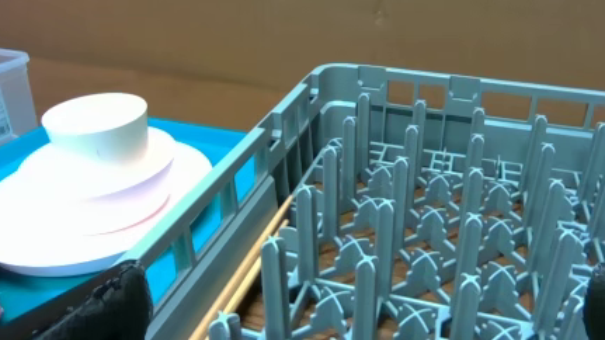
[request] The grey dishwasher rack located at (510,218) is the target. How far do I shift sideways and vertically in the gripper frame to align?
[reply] right: 12 cm, then down: 17 cm
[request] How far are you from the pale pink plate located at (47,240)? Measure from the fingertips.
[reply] 36 cm
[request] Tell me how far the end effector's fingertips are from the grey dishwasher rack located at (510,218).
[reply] 33 cm
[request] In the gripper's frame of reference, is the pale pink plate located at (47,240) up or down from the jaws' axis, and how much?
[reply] down: 16 cm
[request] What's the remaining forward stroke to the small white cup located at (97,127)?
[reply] 24 cm
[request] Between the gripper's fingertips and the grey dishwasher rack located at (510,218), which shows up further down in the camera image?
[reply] the gripper's fingertips
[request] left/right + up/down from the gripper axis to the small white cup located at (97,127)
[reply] left: 21 cm, then down: 8 cm
